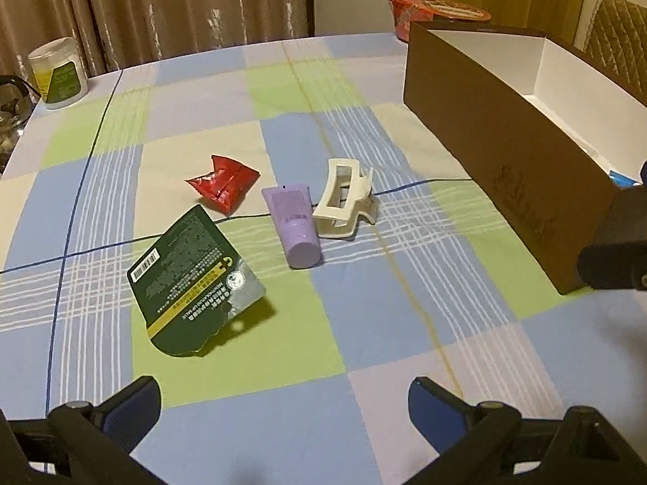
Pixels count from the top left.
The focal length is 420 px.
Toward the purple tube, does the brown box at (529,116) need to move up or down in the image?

Down.

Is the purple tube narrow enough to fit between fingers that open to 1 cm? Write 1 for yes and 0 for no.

0

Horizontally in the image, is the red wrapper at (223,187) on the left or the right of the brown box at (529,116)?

Left.

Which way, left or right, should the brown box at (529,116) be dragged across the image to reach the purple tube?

Left.

